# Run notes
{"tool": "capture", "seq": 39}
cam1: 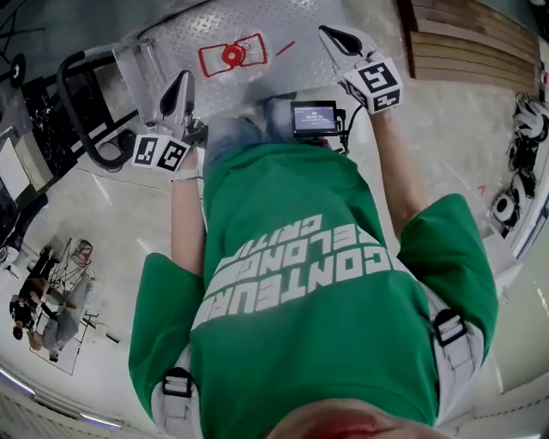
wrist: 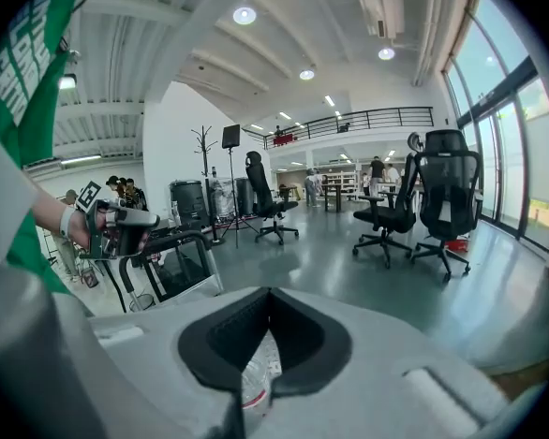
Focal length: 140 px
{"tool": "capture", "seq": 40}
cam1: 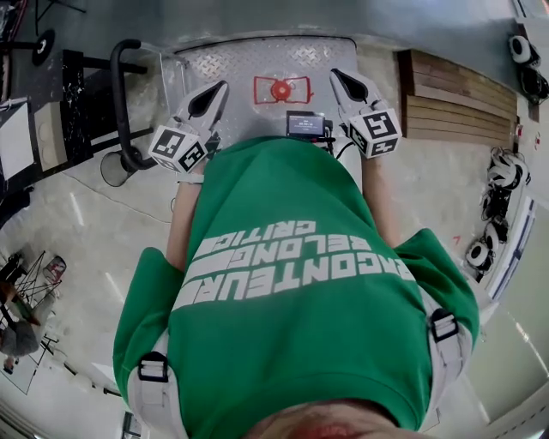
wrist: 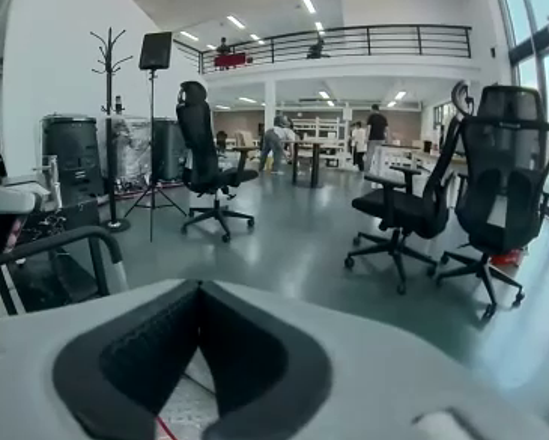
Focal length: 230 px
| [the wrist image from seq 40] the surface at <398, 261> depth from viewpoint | 147 cm. |
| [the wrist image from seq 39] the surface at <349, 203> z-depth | 450 cm. |
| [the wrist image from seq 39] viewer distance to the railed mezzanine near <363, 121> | 418 cm. |
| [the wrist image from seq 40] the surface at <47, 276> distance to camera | 85 cm. |
